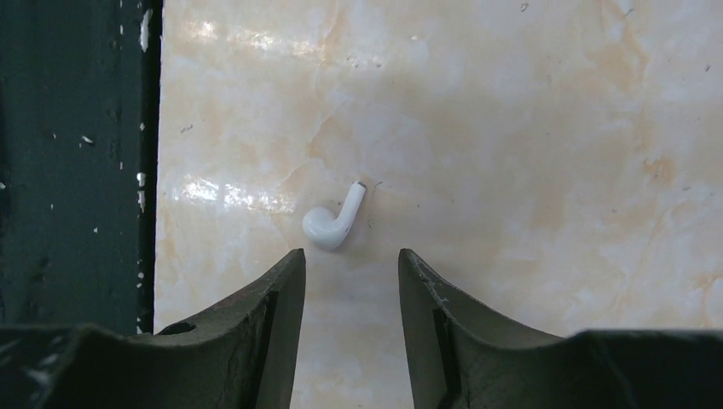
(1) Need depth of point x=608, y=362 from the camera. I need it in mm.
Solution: About 32 mm
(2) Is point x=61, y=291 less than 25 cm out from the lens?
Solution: Yep
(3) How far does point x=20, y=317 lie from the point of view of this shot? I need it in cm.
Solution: About 17.1 cm
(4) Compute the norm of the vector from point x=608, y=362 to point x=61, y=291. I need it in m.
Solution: About 0.213 m
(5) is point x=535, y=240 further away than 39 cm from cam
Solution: Nope
